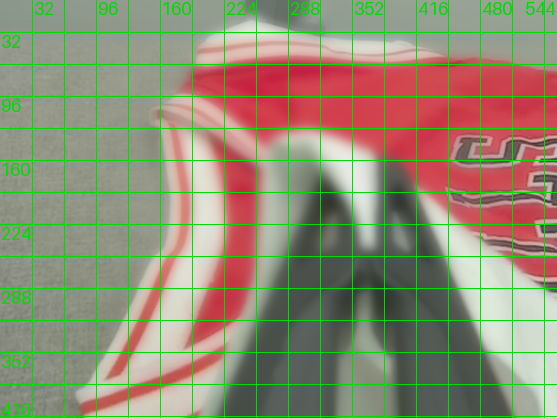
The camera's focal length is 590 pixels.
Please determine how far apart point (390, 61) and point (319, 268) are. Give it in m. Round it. 0.27
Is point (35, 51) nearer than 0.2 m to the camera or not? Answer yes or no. No
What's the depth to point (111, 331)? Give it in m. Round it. 0.21
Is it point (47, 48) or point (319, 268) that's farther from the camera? point (47, 48)
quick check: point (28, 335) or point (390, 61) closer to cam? point (28, 335)
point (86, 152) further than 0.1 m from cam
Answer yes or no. Yes
